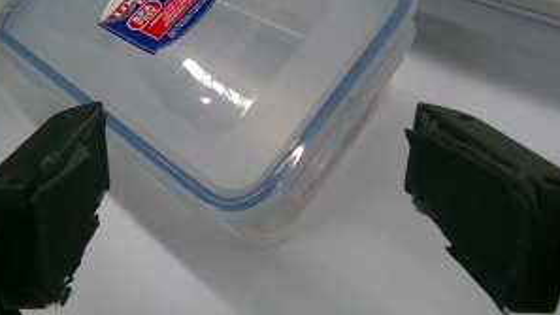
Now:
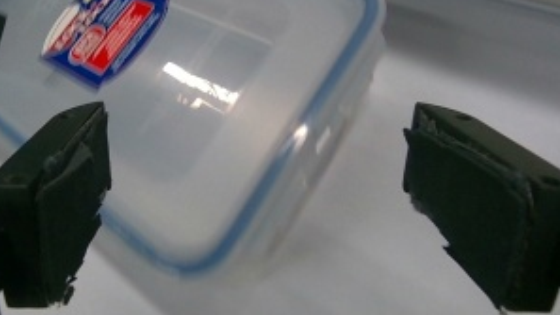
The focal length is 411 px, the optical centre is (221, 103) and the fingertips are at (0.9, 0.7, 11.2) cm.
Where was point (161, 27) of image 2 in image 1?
[213, 5]
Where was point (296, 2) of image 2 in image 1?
out of view
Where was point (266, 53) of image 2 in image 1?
[303, 39]
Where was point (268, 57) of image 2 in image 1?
[304, 43]
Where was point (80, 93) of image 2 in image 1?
[135, 56]
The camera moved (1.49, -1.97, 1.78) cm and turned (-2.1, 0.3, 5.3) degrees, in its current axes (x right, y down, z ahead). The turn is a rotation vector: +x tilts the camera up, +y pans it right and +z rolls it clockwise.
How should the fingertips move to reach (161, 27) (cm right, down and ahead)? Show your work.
Same point in image 1: (213, 5)
Lens distortion: small
Without the rotation = (213, 5) rotated by (2.1, -0.3, -5.3) degrees = (201, -10)
Disparity in x = 201 - 161 = 40 px
Pixels from centre = 201 - 221 = -20 px
Depth = (focal length × move right - pixels from centre × move ahead) / disparity = (411 × 1.49 - (-20) × 1.78) / 40 = (612.39 - (-35.6)) / 40 = 647.99 / 40 = 16.2 cm
Right of the camera = (x - centre x) × depth / focal length = (161 - 221) × 16.2 / 411 = -2.4 cm
Down from the camera = (y - centre y) × depth / focal length = (27 - 103) × 16.2 / 411 = -3.0 cm
Offset = (right, down, depth) - fingertips = (-2.4, -3.0, 16.2) - (0.9, 0.7, 11.2) = (-3.3, -3.7, 5.0) cm
Between the fingers? no
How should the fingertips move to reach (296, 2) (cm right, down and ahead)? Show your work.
Same point in image 1: out of view, so can't triangulate
Depth ≈ 15.1 cm
Right of the camera = (x - centre x) × depth / focal length = (296 - 221) × 15.1 / 411 = 2.8 cm
Down from the camera = (y - centre y) × depth / focal length = (2 - 103) × 15.1 / 411 = -3.7 cm
Offset = (right, down, depth) - fingertips = (2.8, -3.7, 15.1) - (0.9, 0.7, 11.2) = (1.9, -4.4, 3.9) cm
Between the fingers? no
